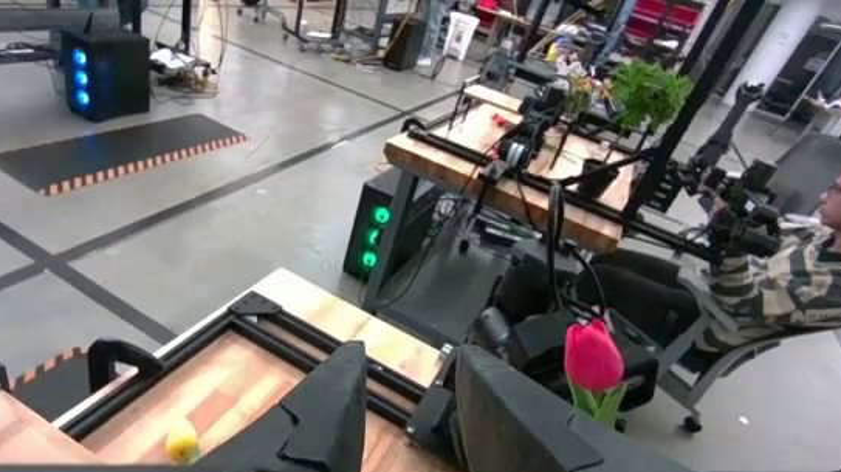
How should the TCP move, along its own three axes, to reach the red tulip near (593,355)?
13.2 centimeters to the right, 9.8 centimeters down, 18.9 centimeters forward
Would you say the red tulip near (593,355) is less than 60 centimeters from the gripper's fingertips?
yes
